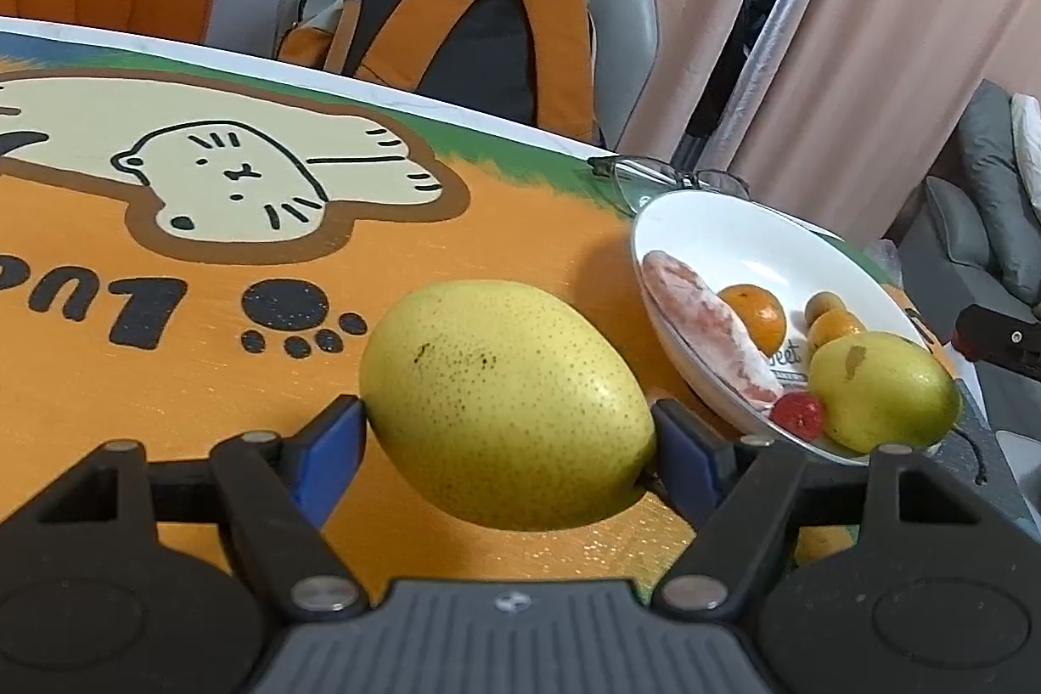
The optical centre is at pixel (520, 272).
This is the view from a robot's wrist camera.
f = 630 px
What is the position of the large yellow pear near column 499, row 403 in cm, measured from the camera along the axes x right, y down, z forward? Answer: (-0.2, 2.9, 12.4)
